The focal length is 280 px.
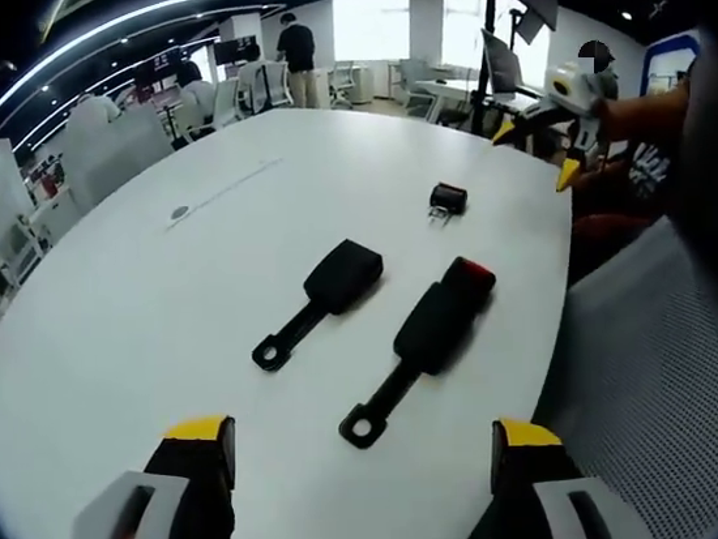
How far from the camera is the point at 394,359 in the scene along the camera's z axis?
23.0 centimetres

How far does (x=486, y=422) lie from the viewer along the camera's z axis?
0.182m

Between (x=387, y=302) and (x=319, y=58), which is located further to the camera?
(x=319, y=58)

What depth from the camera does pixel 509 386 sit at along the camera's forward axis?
20.1cm

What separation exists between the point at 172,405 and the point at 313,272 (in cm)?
19.7

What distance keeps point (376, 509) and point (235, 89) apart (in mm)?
2554

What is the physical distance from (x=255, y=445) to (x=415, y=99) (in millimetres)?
2406

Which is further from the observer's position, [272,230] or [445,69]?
[445,69]

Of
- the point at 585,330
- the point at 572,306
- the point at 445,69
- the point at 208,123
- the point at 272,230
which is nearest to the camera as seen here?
the point at 585,330

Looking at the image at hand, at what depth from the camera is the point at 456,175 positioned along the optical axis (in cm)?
46.1

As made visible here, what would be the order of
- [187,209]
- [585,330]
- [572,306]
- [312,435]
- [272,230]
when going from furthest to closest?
[187,209]
[272,230]
[572,306]
[585,330]
[312,435]

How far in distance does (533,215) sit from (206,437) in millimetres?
473

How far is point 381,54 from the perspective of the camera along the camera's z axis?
3244 mm

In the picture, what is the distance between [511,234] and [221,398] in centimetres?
39.8

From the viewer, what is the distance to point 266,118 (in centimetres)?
86.6

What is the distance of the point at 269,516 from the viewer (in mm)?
136

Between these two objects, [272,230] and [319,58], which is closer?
[272,230]

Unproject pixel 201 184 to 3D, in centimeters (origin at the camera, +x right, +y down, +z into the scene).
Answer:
(-33.6, -18.7, 50.5)

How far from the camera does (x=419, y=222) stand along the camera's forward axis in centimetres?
36.2

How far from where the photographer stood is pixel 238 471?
16.0 centimetres

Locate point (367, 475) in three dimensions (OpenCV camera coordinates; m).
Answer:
(0.006, 0.150, 0.161)

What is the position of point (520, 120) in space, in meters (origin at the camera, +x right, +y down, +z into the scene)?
(0.224, -0.213, 0.299)

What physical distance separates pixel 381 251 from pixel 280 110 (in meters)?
0.933
